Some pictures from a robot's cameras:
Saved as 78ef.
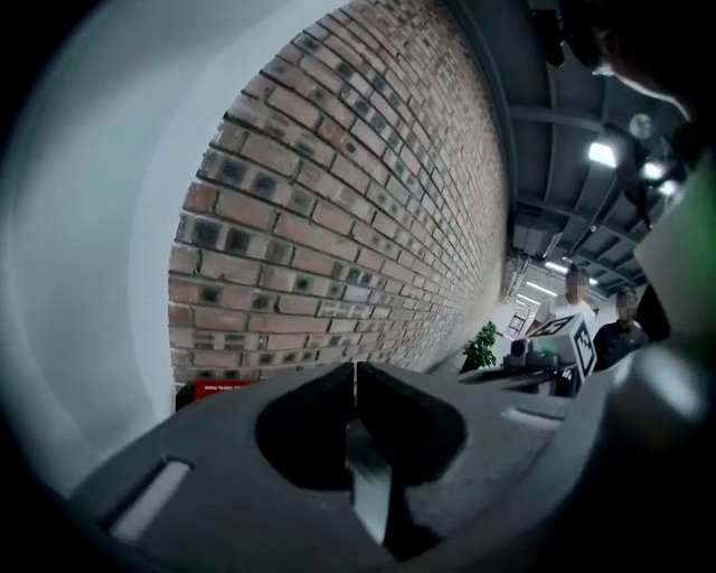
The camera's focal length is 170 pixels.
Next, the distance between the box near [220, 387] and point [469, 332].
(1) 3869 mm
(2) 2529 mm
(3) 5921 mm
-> 1
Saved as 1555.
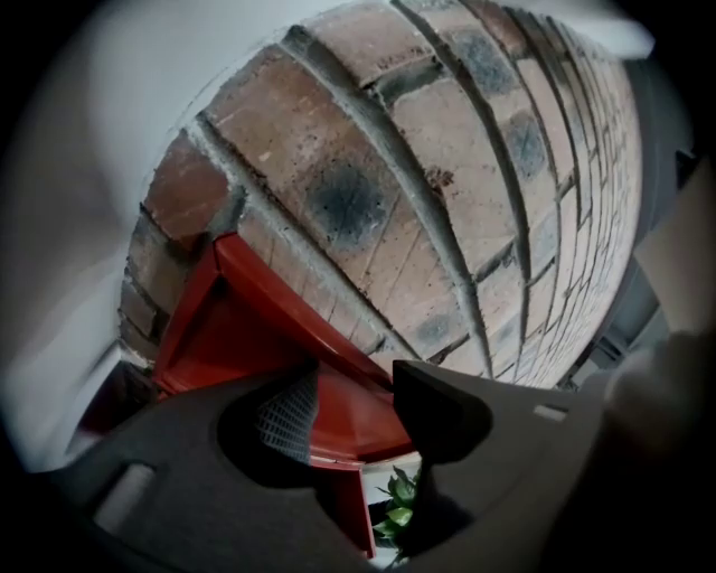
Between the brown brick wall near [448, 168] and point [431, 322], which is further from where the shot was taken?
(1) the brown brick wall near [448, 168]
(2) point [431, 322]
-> 2
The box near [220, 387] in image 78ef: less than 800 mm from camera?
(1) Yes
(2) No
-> 1
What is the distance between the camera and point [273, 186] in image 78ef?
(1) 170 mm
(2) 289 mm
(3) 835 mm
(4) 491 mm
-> 2
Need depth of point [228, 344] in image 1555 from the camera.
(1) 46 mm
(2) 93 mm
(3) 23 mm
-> 2
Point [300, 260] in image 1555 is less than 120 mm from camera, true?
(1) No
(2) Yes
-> 2
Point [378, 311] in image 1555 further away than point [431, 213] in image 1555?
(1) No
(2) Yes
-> 2
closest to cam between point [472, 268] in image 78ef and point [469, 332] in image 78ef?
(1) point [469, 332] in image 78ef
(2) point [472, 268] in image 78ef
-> 2
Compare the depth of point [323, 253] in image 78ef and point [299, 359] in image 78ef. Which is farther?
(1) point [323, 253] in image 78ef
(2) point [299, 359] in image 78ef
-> 2
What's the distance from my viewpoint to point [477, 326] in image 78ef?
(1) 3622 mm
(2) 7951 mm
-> 1
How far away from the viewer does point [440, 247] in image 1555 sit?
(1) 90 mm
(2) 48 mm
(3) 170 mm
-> 1
